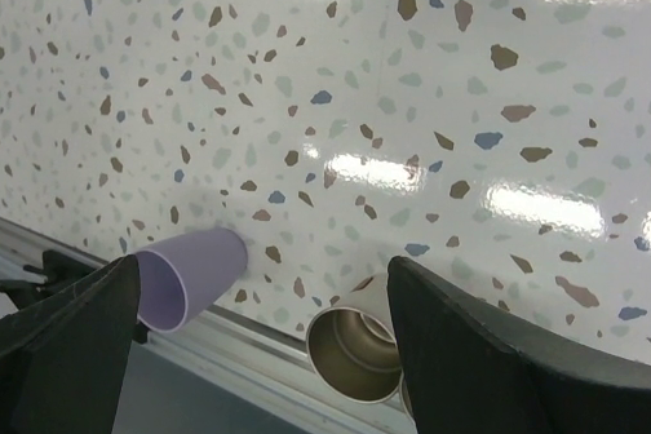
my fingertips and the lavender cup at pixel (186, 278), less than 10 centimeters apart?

Nope

